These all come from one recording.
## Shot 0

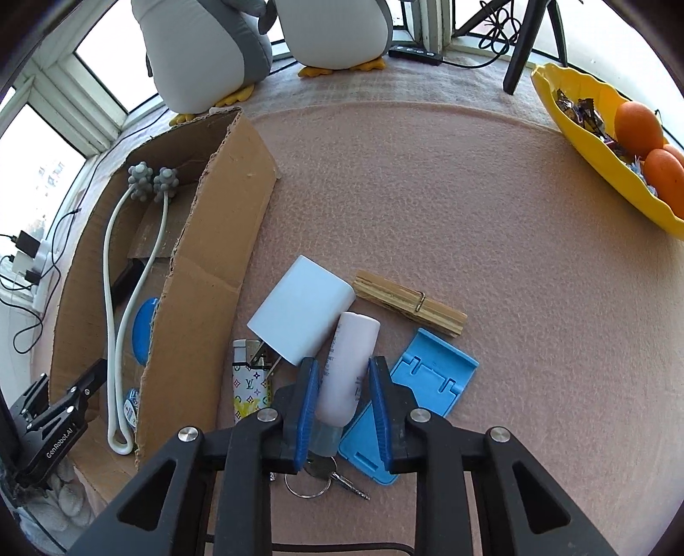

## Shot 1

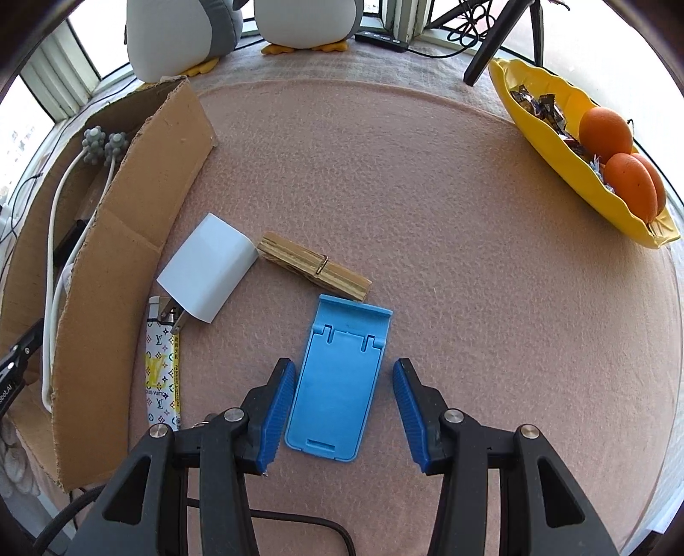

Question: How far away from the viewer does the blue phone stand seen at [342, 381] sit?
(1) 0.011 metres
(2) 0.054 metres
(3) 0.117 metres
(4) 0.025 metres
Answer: (3)

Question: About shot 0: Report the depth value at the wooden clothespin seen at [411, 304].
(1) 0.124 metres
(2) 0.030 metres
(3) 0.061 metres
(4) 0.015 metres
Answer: (1)

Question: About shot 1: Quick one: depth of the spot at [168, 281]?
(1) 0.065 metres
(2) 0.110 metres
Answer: (2)

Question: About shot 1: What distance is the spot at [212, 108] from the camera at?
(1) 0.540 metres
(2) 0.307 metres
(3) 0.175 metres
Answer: (3)

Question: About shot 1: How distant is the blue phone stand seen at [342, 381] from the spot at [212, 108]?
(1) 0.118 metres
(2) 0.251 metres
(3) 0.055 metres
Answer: (2)

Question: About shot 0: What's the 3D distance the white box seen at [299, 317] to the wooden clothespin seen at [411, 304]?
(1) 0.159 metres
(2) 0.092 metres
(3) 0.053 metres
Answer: (3)

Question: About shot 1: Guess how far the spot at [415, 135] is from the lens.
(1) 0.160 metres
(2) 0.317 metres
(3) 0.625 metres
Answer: (1)

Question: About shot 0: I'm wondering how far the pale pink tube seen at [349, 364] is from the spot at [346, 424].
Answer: 0.029 metres

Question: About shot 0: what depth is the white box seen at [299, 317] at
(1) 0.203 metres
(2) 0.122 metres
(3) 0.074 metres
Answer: (2)

